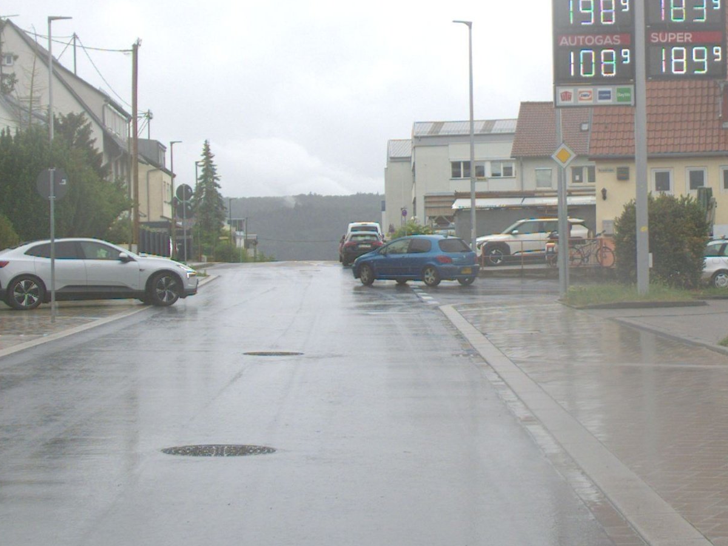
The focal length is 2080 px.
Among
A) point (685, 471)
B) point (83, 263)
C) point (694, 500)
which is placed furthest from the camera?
point (83, 263)

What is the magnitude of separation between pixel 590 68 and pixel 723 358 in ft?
58.9

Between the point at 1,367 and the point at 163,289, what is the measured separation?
2244 centimetres

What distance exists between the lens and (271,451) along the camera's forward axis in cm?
1491

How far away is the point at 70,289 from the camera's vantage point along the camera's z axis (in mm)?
37150

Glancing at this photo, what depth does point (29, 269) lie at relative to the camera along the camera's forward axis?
1766 inches

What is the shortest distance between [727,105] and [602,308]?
29060 millimetres

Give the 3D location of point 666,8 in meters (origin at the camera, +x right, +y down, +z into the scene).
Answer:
(5.99, -5.19, 41.02)

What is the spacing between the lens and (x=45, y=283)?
1771 inches

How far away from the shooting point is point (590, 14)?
41022 millimetres

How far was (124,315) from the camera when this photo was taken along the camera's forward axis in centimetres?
3735

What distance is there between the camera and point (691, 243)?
153ft

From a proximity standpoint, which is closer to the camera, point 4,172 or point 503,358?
point 503,358

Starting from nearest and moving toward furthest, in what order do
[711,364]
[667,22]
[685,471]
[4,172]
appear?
[685,471] < [711,364] < [667,22] < [4,172]

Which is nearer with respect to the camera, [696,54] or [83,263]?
[696,54]

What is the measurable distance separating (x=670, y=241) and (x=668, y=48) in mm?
6890

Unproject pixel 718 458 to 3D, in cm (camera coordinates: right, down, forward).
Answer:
(237, 124, 1388)

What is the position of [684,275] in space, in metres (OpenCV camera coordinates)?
(7.26, 0.06, 46.95)

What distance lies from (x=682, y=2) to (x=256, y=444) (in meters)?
27.5

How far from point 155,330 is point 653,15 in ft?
42.4

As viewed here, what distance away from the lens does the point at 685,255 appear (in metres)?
46.8

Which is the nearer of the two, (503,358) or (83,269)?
(503,358)

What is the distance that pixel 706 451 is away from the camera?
14.5m
